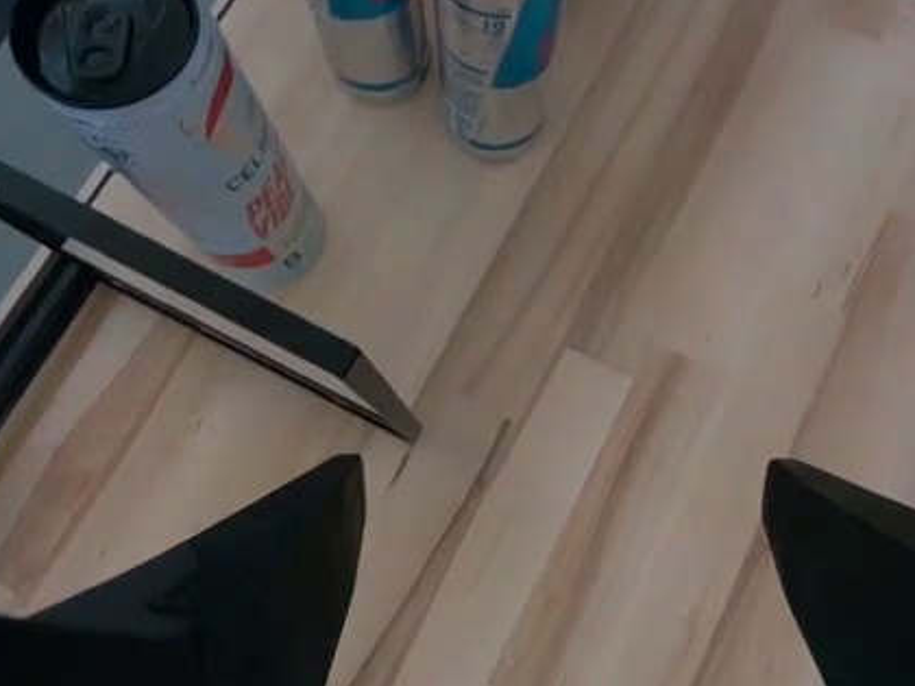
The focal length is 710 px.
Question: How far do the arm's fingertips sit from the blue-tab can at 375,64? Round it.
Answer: Around 12 inches

